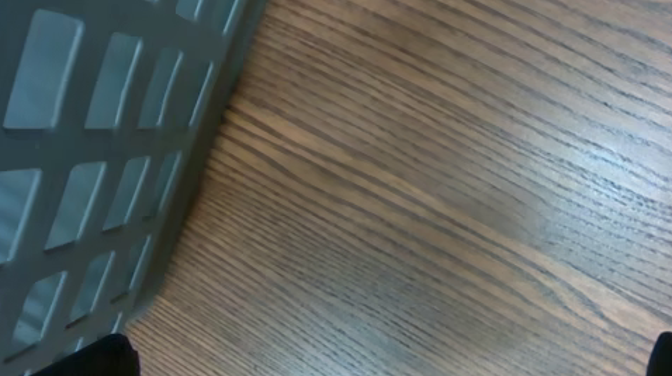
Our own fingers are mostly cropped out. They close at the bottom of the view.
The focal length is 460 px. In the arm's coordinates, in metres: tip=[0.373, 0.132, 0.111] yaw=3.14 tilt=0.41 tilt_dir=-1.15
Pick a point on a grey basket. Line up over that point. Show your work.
Grey basket: pixel (89, 37)
Spot straight below the gripper: (422, 253)
Error right in the image ≈ -0.070 m
Error up in the image ≈ 0.071 m
Image right, in the arm's axes = (cos(yaw), sin(yaw)) = (cos(3.14), sin(3.14)) = (-1.000, 0.002)
Image up, in the arm's axes = (-sin(yaw), cos(yaw)) = (-0.002, -1.000)
Move = error right * image right + error up * image up = -0.070 * (-1.000, 0.002) + 0.071 * (-0.002, -1.000) = (0.070, -0.071) m
Target = tip + move = (0.373, 0.132) + (0.070, -0.071) = (0.443, 0.061) m
Distance to move = sqrt(0.070^2 + (-0.071)^2) = 0.100 m
Lined up already (within 0.02 m)? 0.100 >= 0.02, so no
